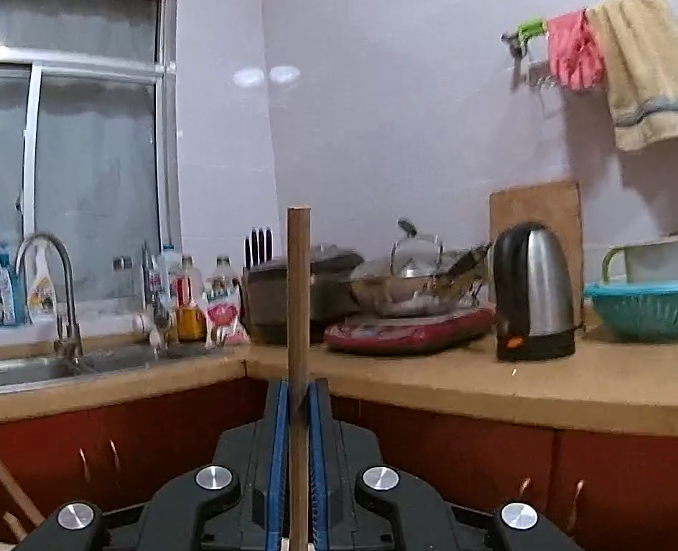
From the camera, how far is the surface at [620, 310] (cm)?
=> about 68.5cm
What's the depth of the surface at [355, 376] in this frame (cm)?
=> about 74.5cm
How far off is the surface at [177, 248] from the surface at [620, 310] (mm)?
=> about 1385mm
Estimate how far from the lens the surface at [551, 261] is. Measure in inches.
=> about 26.8in
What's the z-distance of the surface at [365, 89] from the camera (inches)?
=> about 56.3in
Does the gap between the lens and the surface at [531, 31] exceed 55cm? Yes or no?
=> yes
